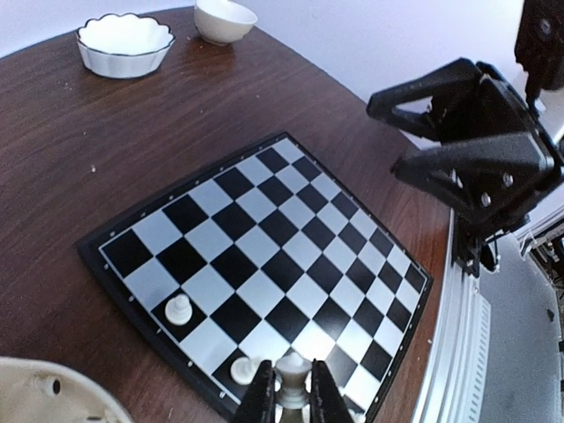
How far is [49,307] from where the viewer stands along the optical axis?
0.548 feet

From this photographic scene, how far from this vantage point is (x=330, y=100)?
517 mm

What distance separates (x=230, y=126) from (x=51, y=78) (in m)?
0.26

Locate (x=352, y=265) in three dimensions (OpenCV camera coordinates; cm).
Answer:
(6.4, 4.8, 30.2)

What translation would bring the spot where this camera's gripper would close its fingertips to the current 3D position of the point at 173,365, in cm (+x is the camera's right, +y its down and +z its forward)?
(-8.3, 4.9, 8.7)

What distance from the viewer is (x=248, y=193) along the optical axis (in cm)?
29.2

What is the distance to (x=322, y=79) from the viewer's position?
56.0cm

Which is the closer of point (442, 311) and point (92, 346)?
point (92, 346)

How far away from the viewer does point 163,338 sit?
0.19 m

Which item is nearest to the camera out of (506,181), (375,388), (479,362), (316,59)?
(506,181)

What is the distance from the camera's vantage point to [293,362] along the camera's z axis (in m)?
0.09

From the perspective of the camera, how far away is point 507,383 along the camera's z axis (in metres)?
0.34

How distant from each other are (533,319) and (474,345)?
1.013 ft

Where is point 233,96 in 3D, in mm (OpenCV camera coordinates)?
(-82, -177, 395)

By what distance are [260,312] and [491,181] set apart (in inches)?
7.51

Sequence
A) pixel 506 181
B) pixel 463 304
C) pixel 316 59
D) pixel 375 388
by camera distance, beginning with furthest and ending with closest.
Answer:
1. pixel 316 59
2. pixel 463 304
3. pixel 375 388
4. pixel 506 181

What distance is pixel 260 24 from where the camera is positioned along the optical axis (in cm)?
63.8

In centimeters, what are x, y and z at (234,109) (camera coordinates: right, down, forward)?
(-7.5, -15.0, 37.9)

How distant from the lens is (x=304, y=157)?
1.187ft

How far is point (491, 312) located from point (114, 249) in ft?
1.76

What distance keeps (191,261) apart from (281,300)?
8.2 cm

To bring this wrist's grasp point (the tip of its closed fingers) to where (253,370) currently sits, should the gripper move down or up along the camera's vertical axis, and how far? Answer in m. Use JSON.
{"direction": "down", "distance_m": 0.056}

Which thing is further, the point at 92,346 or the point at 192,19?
the point at 192,19

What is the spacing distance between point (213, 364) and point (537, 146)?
245 mm

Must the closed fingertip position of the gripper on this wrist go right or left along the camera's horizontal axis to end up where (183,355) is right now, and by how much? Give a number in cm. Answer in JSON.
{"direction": "left", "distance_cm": 7.7}

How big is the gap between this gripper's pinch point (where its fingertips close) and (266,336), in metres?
0.14
